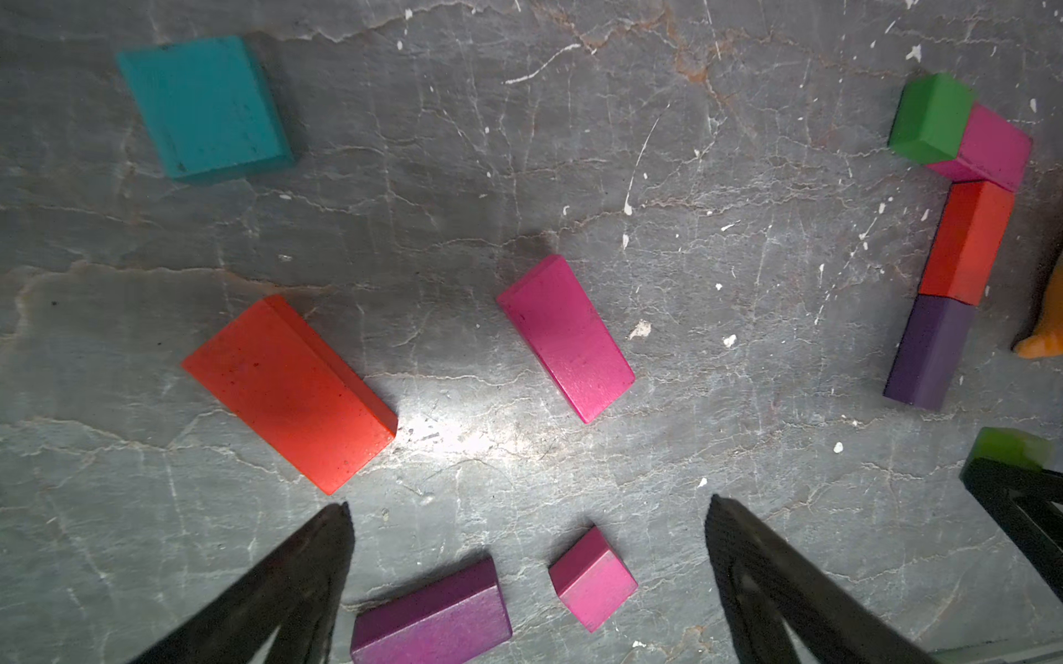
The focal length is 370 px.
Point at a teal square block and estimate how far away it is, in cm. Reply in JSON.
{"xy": [197, 84], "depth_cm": 10.0}
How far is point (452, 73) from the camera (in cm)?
13.1
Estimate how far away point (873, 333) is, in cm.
21.4
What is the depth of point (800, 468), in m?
0.215
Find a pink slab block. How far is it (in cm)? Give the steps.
Pixel: (548, 307)
Endpoints: (526, 274), (615, 399)
Size in the image = √((615 − 526)² + (399 − 274)²) = 153 px
True size ≈ 6.1 cm
Depth = focal length × true size ÷ size in the image = 370 × 6.1 ÷ 153 = 14.8 cm
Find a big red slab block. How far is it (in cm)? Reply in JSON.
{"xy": [267, 365], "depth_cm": 11.6}
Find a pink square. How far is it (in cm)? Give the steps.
Pixel: (592, 579)
Endpoints: (567, 551), (618, 607)
Size in the image = √((618 − 567)² + (607 − 551)²) = 76 px
True size ≈ 3.4 cm
Depth = focal length × true size ÷ size in the image = 370 × 3.4 ÷ 76 = 16.6 cm
